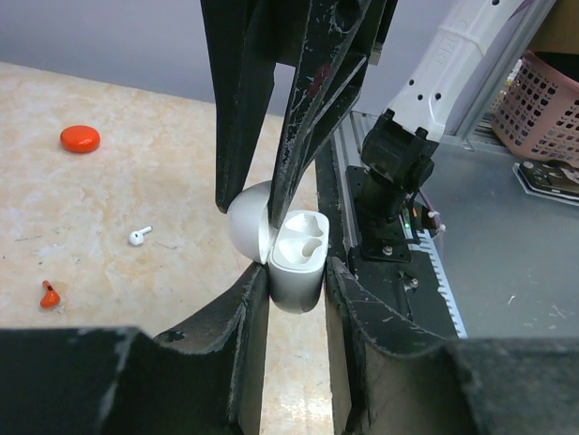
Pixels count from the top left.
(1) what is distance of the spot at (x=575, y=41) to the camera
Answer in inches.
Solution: I'd estimate 24.0 inches.
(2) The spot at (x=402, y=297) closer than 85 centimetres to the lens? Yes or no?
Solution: yes
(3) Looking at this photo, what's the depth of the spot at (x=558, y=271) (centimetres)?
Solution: 53.7 centimetres from the camera.
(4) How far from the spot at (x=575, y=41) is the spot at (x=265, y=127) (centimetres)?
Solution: Around 54.9 centimetres.
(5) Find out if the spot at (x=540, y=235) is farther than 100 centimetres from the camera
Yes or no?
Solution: no
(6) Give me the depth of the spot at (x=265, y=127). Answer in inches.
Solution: 26.0 inches or so.
